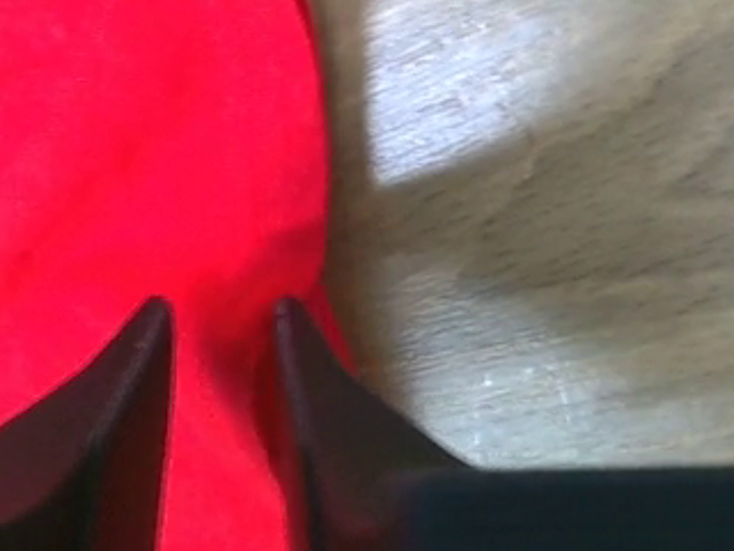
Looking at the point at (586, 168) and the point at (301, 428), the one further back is the point at (586, 168).
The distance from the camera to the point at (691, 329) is 149 mm.
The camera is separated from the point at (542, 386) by 162 mm.
